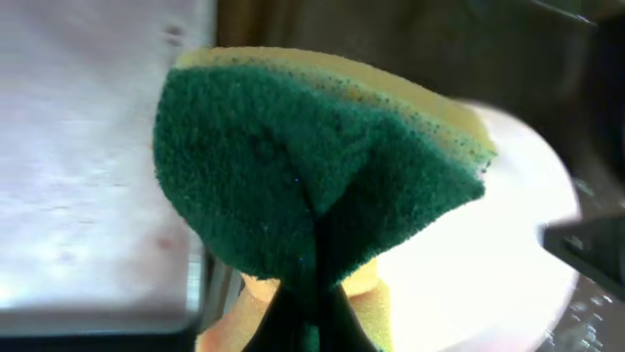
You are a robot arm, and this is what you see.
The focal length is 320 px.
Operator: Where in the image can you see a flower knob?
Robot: not in this picture
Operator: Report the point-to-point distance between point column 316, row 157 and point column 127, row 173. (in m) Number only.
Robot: 0.146
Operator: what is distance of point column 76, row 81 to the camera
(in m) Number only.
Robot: 0.167
